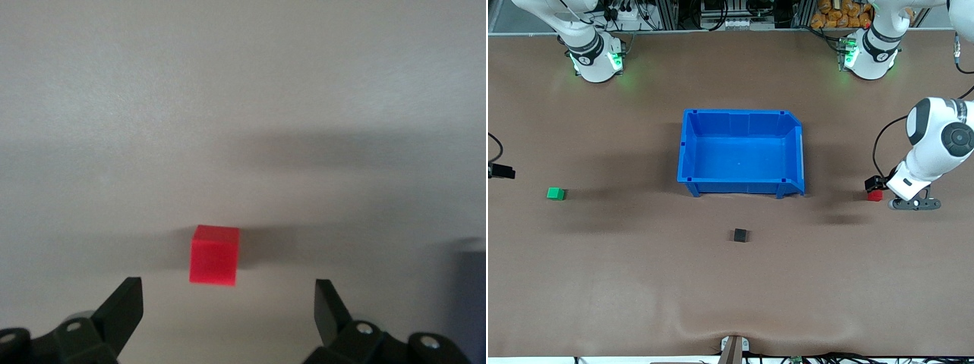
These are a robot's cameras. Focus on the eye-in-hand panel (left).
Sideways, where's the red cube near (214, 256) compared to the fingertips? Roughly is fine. 0.01 metres left.
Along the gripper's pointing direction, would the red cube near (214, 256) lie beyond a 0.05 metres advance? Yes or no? No.
